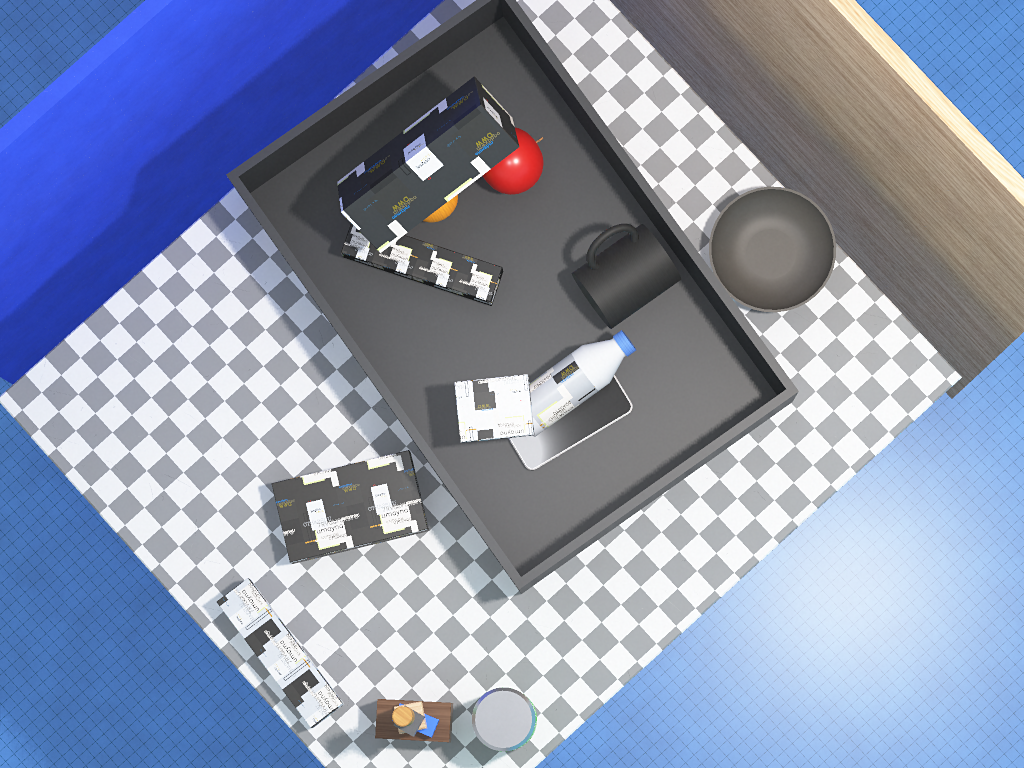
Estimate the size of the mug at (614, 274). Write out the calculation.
True size: about 10.7 cm
Endpoints: (585, 295), (659, 243)
Size in the image = sqrt((659 - 585)^2 + (295 - 243)^2) = 90 px
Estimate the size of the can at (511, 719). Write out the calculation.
True size: about 7.4 cm
Endpoints: (472, 719), (536, 719)
Size in the image = 536 - 472 = 64 px
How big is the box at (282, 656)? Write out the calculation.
True size: about 18.9 cm
Endpoints: (232, 589), (328, 716)
Size in the image = sqrt((328 - 232)^2 + (716 - 589)^2) = 159 px
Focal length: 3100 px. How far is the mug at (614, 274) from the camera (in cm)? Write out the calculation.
Depth = focal length * true size / size in the image = 3100 * 10.7 / 90 = 368.6 cm
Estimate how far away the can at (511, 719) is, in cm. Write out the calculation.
Depth = focal length * true size / size in the image = 3100 * 7.4 / 64 = 358.4 cm
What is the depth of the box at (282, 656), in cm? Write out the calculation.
Depth = focal length * true size / size in the image = 3100 * 18.9 / 159 = 368.5 cm
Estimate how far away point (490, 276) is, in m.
3.72
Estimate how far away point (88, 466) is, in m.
3.75
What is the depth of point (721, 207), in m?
3.77
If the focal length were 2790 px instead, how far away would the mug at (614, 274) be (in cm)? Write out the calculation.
Depth = focal length * true size / size in the image = 2790 * 10.7 / 90 = 331.7 cm
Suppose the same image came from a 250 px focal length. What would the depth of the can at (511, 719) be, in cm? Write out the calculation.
Depth = focal length * true size / size in the image = 250 * 7.4 / 64 = 28.9 cm
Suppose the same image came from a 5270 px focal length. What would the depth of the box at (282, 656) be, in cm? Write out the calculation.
Depth = focal length * true size / size in the image = 5270 * 18.9 / 159 = 626.4 cm
